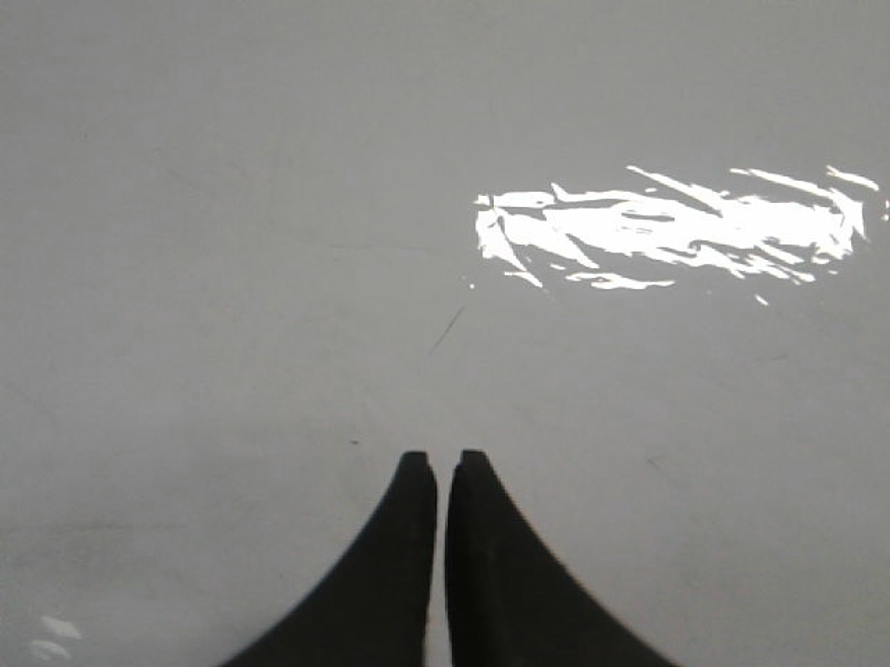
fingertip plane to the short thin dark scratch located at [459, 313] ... 81 millimeters.
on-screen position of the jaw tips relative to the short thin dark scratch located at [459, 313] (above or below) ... Below.
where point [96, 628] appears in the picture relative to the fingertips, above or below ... Below.
